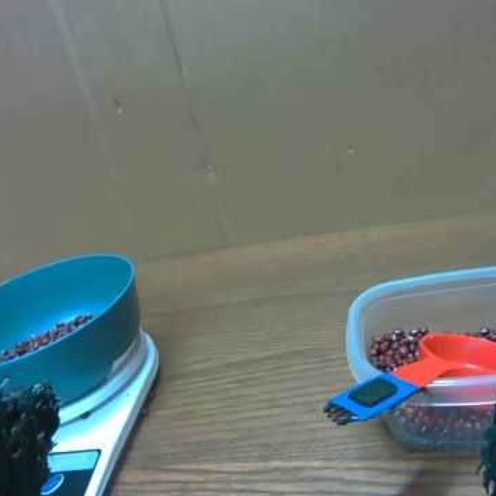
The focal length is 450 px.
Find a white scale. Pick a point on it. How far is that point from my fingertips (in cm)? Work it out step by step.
Where the fingertips would meet: at (276, 410), depth ≈ 9.5 cm
White scale: at (98, 419), depth ≈ 34.8 cm
Forward = object depth - fingertip depth = 34.8 - 9.5 = 25.3 cm
Right of the fingertips ≈ -13.9 cm
Down from the fingertips ≈ 10.1 cm
Total distance = √(forward² + right² + down²) = √(25.3² + (-13.9)² + 10.1²) = 30.6 cm
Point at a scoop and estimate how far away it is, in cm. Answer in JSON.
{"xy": [460, 356], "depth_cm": 28.2}
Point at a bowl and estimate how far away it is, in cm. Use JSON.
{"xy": [83, 284], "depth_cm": 44.5}
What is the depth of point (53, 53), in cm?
57.3
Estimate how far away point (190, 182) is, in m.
0.63
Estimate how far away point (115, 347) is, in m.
0.35
